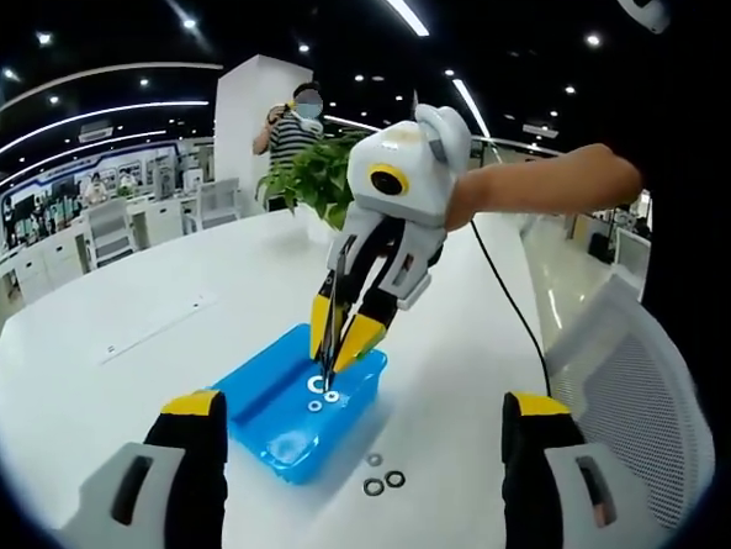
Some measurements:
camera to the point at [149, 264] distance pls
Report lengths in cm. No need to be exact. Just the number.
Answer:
59
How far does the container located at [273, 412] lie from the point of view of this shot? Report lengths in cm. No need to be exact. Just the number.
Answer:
24
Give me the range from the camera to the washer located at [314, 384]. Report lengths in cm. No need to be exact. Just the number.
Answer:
29
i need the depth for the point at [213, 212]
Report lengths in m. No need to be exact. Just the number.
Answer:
2.28
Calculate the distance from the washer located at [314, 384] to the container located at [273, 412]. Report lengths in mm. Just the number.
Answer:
65
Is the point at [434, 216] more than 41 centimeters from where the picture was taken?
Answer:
No
